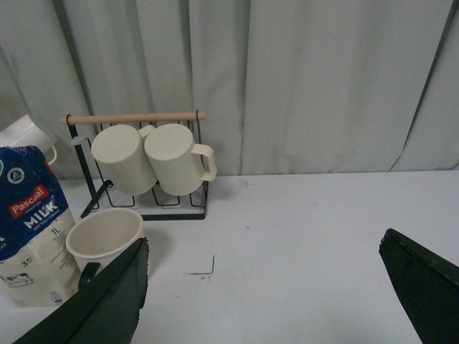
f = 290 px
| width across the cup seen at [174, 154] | 8.6cm |
